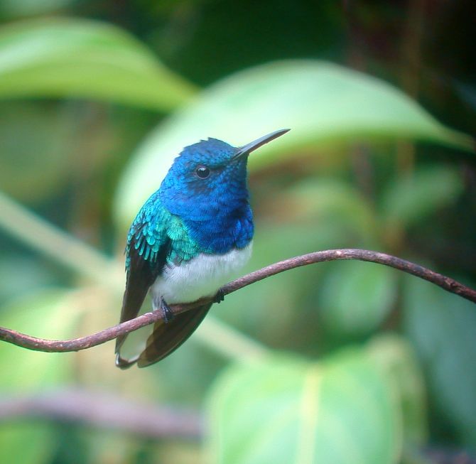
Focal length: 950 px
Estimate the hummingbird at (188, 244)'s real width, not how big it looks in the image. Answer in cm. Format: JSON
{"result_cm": 3.7}
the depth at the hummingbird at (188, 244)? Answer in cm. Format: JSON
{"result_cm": 31.9}
